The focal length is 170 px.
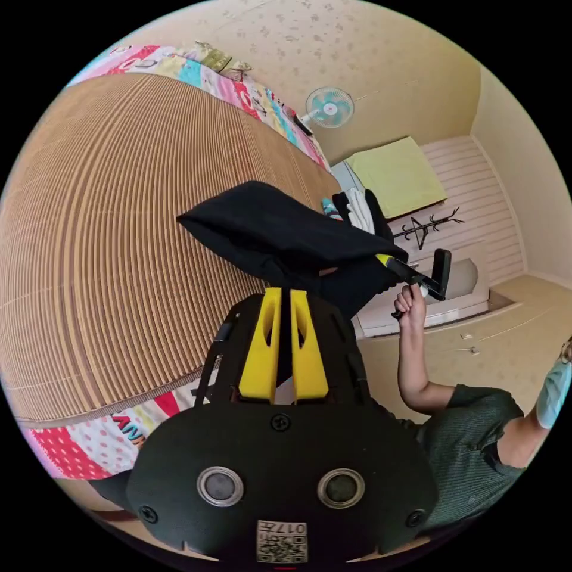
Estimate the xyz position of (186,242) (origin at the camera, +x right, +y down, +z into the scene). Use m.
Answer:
(-0.180, -0.088, 0.258)

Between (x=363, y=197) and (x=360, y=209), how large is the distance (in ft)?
0.23

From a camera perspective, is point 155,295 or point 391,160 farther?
point 391,160

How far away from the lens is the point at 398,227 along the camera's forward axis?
225.1cm

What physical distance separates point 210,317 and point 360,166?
2.93 m

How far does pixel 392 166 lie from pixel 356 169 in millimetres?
591

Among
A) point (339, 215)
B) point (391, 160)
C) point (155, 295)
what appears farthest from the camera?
point (391, 160)

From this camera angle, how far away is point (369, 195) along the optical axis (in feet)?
2.22

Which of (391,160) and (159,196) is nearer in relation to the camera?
(159,196)

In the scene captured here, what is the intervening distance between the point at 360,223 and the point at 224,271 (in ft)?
2.23

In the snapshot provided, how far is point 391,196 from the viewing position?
6.414ft

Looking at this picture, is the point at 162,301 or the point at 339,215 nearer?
the point at 162,301

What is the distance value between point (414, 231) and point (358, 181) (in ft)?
3.83

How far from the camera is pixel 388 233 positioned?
2.087 ft

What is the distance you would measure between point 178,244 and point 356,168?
2861 mm

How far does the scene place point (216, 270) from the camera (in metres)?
0.29

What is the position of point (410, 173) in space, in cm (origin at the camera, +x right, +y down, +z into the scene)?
(181.1, -176.3, 171.3)

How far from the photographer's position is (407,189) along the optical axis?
1811 mm

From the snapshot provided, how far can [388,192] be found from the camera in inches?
77.09

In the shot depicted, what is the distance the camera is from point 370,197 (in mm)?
675

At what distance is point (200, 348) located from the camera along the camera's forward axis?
0.781 ft

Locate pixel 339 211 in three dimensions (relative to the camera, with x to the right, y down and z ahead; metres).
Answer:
(0.271, -0.425, 0.810)

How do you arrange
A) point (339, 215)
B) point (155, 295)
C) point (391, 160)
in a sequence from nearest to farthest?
1. point (155, 295)
2. point (339, 215)
3. point (391, 160)
